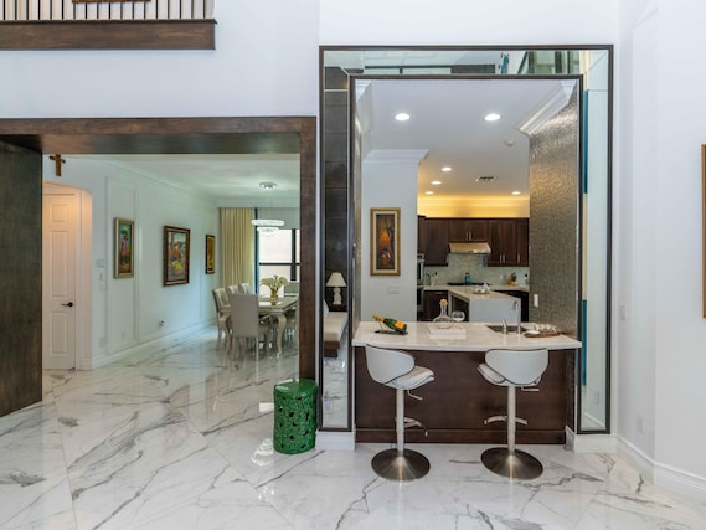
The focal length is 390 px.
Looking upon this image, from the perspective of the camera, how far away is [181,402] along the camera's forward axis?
12.6 ft

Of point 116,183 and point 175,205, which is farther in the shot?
point 175,205

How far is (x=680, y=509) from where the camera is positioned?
81.2 inches

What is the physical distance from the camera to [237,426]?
328cm

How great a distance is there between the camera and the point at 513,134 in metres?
4.11

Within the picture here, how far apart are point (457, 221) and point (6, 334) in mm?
6914

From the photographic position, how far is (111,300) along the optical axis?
17.3 feet

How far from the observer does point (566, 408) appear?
2.85 m

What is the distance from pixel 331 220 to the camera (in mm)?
2820

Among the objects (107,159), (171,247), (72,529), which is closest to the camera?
(72,529)

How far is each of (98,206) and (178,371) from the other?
2.31 m

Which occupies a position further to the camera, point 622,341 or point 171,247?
point 171,247

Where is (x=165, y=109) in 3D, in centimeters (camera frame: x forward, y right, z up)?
(305, -142, 118)

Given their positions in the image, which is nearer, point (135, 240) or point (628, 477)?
point (628, 477)

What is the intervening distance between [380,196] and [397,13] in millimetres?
2736

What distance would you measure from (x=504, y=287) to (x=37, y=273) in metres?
7.11

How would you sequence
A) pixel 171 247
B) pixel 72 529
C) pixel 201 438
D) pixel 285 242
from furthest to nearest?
pixel 285 242
pixel 171 247
pixel 201 438
pixel 72 529

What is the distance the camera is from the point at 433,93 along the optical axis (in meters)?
3.20

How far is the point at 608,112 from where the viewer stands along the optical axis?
263 cm

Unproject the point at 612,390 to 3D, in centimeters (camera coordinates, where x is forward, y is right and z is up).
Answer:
(266, 182, -88)

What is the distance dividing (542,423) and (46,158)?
5.56 m

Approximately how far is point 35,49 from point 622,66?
4311 mm

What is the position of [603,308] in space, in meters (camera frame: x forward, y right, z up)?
(2.66, 1.76, -0.31)
